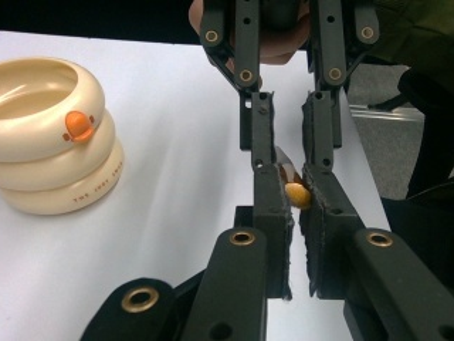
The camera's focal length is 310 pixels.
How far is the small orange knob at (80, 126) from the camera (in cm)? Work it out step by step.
Real span ≈ 2.0 cm
Edge pixels: (80, 112), (80, 141)
Span in the image = 141 − 112 = 29 px
Distance = focal length × real span / span in the image = 310 × 2.0 / 29 = 21.4 cm
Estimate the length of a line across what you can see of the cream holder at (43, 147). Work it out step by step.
Real span ≈ 12.5 cm
Edge pixels: (43, 58), (43, 213)
Span in the image = 213 − 58 = 155 px
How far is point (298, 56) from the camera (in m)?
0.474
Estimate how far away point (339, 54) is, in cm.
13.6
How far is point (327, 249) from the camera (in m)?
0.081
